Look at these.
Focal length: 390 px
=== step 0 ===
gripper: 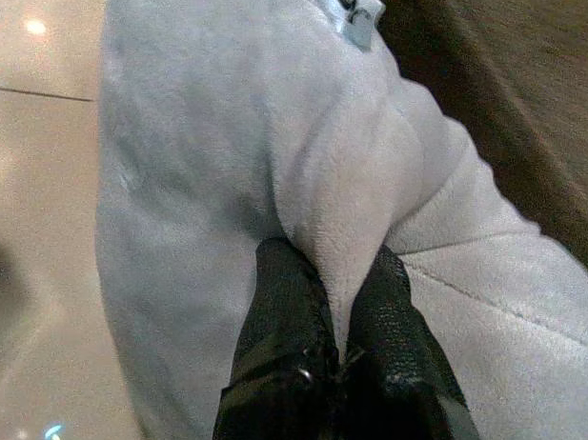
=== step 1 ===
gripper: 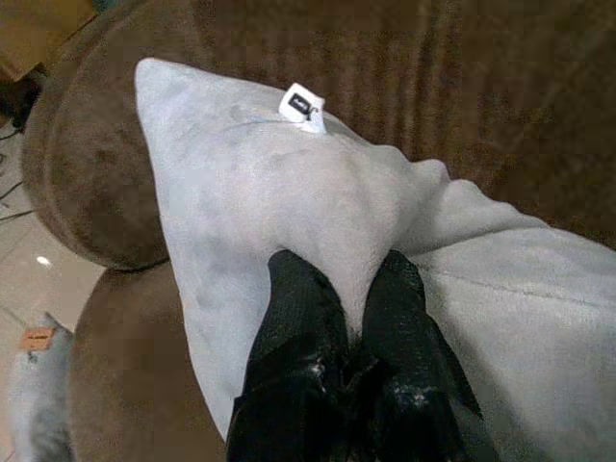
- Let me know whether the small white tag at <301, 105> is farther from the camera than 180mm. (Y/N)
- N
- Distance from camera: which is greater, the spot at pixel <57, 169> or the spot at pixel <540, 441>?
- the spot at pixel <57, 169>
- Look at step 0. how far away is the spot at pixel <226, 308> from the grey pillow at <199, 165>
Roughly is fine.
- 39mm
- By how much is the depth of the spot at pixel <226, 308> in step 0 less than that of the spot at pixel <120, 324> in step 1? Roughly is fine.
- 479mm
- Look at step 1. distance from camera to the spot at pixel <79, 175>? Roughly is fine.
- 517mm
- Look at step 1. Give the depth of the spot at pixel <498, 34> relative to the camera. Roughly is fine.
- 361mm
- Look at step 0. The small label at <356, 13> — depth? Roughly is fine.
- 84mm
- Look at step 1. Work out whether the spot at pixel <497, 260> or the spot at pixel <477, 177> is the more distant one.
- the spot at pixel <477, 177>
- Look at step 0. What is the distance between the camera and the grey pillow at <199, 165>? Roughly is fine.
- 101mm
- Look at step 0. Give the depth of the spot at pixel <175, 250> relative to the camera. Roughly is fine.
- 113mm
